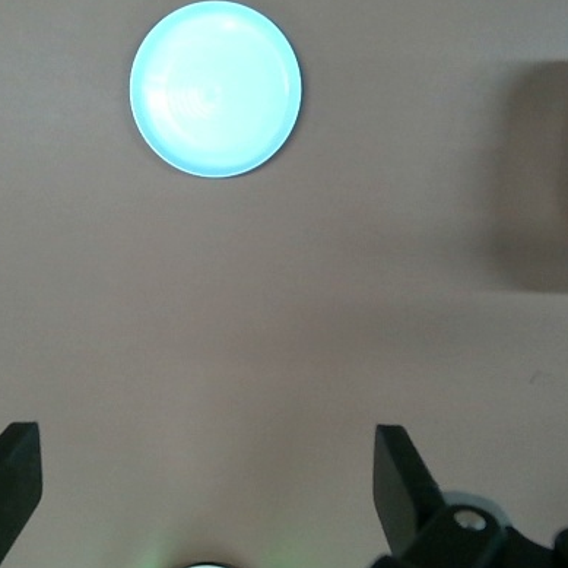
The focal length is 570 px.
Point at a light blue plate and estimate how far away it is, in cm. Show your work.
Position in the image: (216, 86)
Edge pixels: (216, 2), (216, 177)
Size in the image = 177 - 2 = 175 px
Actual size: about 18.6 cm
Depth = focal length * actual size / size in the image = 570 * 18.6 / 175 = 60.6 cm
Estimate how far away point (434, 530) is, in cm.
10.4
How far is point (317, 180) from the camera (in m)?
0.638
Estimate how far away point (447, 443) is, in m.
0.682
